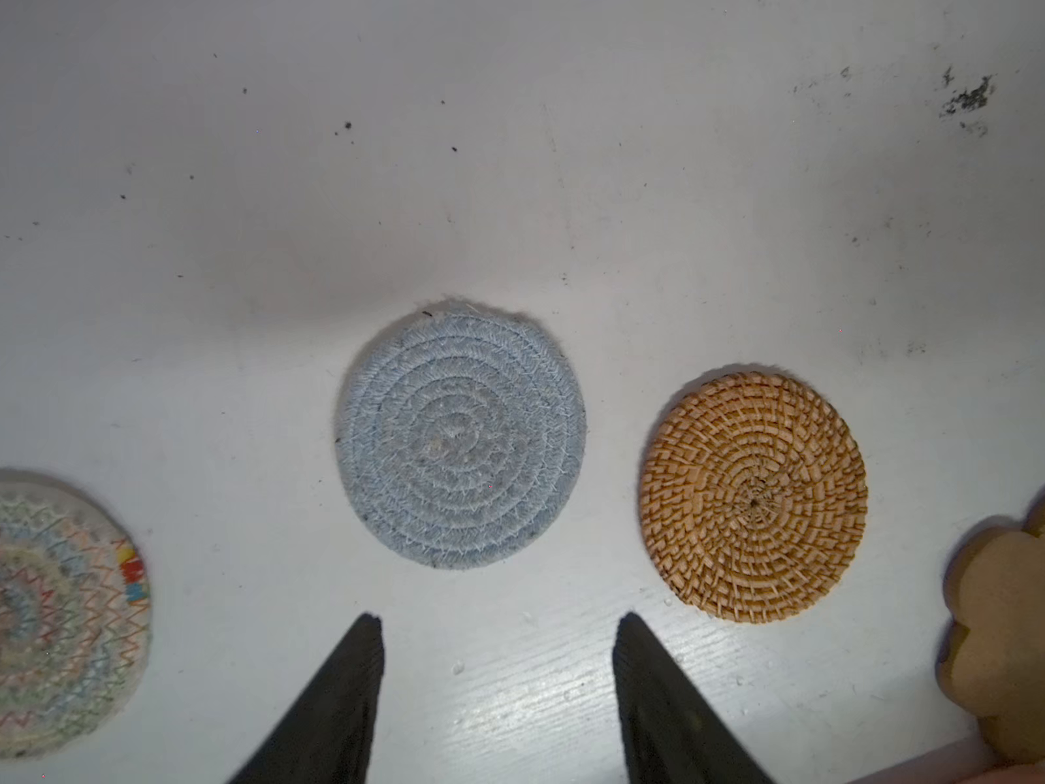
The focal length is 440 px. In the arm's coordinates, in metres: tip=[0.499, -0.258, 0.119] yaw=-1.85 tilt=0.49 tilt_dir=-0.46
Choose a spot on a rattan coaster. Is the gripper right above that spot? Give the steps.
Rattan coaster: pixel (752, 480)
Going straight down, the gripper lands at: (472, 510)
Offset right in the picture ≈ 0.127 m
Offset up in the picture ≈ 0.010 m
Picture right, in the arm's axes = (cos(yaw), sin(yaw)) = (cos(-1.85), sin(-1.85)) = (-0.276, -0.961)
Picture up, in the arm's axes = (-sin(yaw), cos(yaw)) = (0.961, -0.276)
Move = offset right * picture right + offset up * picture up = 0.127 * (-0.276, -0.961) + 0.010 * (0.961, -0.276) = (-0.025, -0.125) m
Goal = tip + move = (0.499, -0.258) + (-0.025, -0.125) = (0.474, -0.383) m
Distance to move = sqrt((-0.025)^2 + (-0.125)^2) = 0.127 m
Lined up (within 0.02 m)? 0.127 >= 0.02, so no
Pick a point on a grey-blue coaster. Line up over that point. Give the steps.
Grey-blue coaster: pixel (460, 426)
Going straight down, the gripper lands at: (472, 510)
Offset right in the picture ≈ -0.006 m
Offset up in the picture ≈ 0.035 m
Picture right, in the arm's axes = (cos(yaw), sin(yaw)) = (cos(-1.85), sin(-1.85)) = (-0.276, -0.961)
Picture up, in the arm's axes = (-sin(yaw), cos(yaw)) = (0.961, -0.276)
Move = offset right * picture right + offset up * picture up = -0.006 * (-0.276, -0.961) + 0.035 * (0.961, -0.276) = (0.035, -0.004) m
Goal = tip + move = (0.499, -0.258) + (0.035, -0.004) = (0.534, -0.262) m
Distance to move = sqrt(0.035^2 + (-0.004)^2) = 0.035 m
Already lined up (within 0.02 m)? 0.035 >= 0.02, so no
